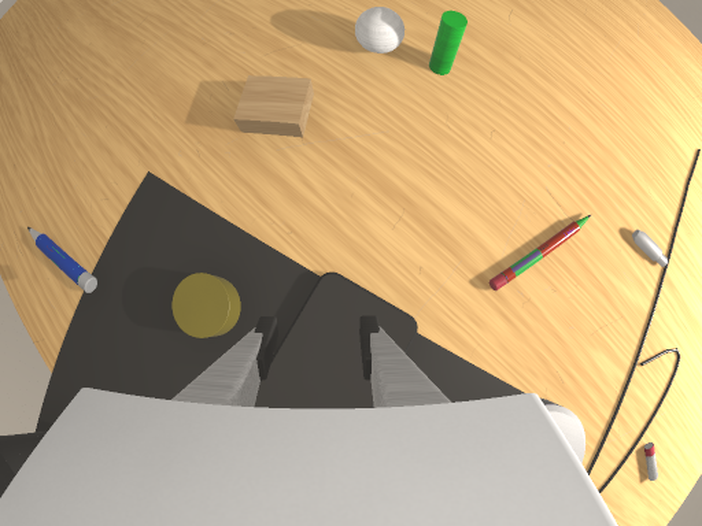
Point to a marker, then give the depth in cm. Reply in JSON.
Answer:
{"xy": [65, 262], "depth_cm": 24.4}

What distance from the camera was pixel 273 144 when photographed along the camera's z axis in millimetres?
269

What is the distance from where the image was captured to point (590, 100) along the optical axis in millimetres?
272

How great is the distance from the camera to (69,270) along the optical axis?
24.2 centimetres

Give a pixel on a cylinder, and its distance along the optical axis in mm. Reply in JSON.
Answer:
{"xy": [206, 306], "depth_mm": 227}

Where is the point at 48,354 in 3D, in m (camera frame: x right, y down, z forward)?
(-0.289, 0.087, 0.248)

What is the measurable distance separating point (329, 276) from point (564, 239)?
18.3 centimetres

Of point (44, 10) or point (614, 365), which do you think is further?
point (44, 10)

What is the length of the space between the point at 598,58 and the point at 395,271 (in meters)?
0.34

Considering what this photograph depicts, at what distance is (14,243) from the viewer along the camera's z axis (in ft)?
0.87

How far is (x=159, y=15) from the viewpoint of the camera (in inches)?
11.72

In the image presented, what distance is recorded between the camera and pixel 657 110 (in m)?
0.27

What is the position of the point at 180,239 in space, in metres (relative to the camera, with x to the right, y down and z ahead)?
(-0.134, -0.019, 0.259)

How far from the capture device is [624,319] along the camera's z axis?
0.24 m

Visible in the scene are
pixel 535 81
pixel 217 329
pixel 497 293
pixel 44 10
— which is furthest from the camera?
pixel 44 10

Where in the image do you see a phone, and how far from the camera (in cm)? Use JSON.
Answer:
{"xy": [331, 348], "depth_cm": 23.8}

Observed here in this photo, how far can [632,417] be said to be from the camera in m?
0.23

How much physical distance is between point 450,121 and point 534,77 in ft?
0.36

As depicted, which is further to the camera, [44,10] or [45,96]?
[44,10]

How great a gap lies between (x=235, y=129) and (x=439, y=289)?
207 millimetres

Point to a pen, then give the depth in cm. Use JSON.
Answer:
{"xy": [536, 254], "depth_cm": 24.3}

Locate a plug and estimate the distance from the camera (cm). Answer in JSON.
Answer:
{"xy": [649, 247], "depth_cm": 23.9}

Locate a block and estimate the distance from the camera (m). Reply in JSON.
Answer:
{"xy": [274, 106], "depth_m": 0.250}
